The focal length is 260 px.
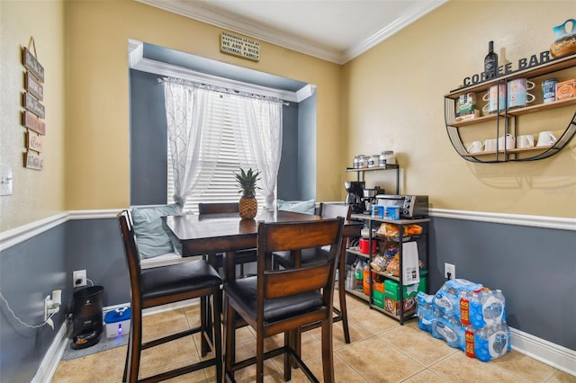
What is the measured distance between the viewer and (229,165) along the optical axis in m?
3.31

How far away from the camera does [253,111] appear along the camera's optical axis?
11.0 feet

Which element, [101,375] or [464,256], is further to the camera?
[464,256]

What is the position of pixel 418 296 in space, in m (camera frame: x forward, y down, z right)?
(2.26, 0.92, 1.14)

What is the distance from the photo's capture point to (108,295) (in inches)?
88.9

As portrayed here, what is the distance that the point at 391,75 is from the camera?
9.50 feet

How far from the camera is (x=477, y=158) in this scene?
6.93ft

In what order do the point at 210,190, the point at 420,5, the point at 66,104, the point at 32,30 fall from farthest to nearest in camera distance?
the point at 210,190 → the point at 420,5 → the point at 66,104 → the point at 32,30

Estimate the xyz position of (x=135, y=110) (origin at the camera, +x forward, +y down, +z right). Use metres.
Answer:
(2.79, -0.88, -1.65)

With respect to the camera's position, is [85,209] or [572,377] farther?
[85,209]

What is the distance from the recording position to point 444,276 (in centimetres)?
234

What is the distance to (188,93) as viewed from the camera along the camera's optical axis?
2.95 metres

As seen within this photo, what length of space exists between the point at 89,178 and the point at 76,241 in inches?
21.1

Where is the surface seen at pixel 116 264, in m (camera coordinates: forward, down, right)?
(2.29, 0.65, -1.52)

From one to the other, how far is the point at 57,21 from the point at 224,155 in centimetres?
182

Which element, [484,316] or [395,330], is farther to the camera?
[395,330]

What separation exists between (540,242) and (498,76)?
1.21 m

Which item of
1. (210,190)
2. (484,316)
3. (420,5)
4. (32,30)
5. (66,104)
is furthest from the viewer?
(210,190)

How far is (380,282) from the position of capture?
2.48 m

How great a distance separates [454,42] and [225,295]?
2765 millimetres

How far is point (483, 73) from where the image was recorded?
2.00 metres

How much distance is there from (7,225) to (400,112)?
3.11 meters

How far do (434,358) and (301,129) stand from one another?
9.79 ft
